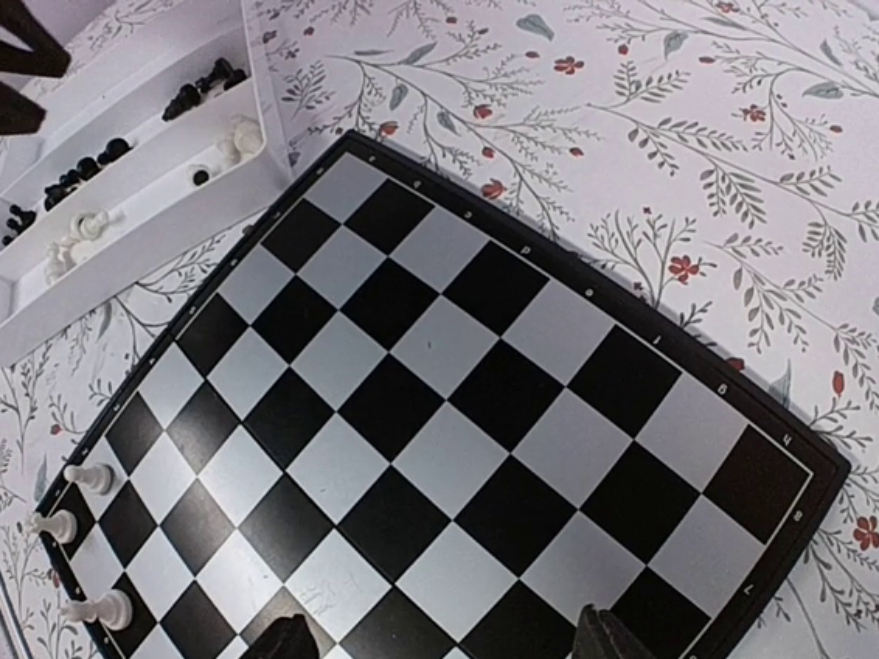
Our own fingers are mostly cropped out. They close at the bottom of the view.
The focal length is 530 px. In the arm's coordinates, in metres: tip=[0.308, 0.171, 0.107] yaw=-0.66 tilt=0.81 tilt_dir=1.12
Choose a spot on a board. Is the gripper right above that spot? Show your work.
Board: pixel (409, 431)
Where the gripper would land: (493, 600)
Error right in the picture ≈ -0.030 m
Error up in the picture ≈ 0.063 m
Picture right, in the arm's axes = (cos(yaw), sin(yaw)) = (cos(-0.66), sin(-0.66)) = (0.790, -0.613)
Picture up, in the arm's axes = (-sin(yaw), cos(yaw)) = (0.613, 0.790)
Move = error right · picture right + error up · picture up = -0.030 · (0.790, -0.613) + 0.063 · (0.613, 0.790) = (0.015, 0.068) m
Goal = tip + move = (0.308, 0.171) + (0.015, 0.068) = (0.323, 0.239) m
Length of the move = √(0.015² + 0.068²) = 0.070 m
Lined up (within 0.02 m)? 0.070 ≥ 0.02, so no
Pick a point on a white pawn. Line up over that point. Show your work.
White pawn: pixel (112, 610)
Where the gripper would land: (493, 600)
Error right in the picture ≈ -0.169 m
Error up in the picture ≈ -0.016 m
Picture right, in the arm's axes = (cos(yaw), sin(yaw)) = (cos(-0.66), sin(-0.66)) = (0.790, -0.613)
Picture up, in the arm's axes = (-sin(yaw), cos(yaw)) = (0.613, 0.790)
Move = error right · picture right + error up · picture up = -0.169 · (0.790, -0.613) + (-0.016) · (0.613, 0.790) = (-0.143, 0.091) m
Goal = tip + move = (0.308, 0.171) + (-0.143, 0.091) = (0.165, 0.262) m
Length of the move = √((-0.143)² + 0.091²) = 0.169 m
Lined up before the move (within 0.02 m)? 0.169 ≥ 0.02, so no
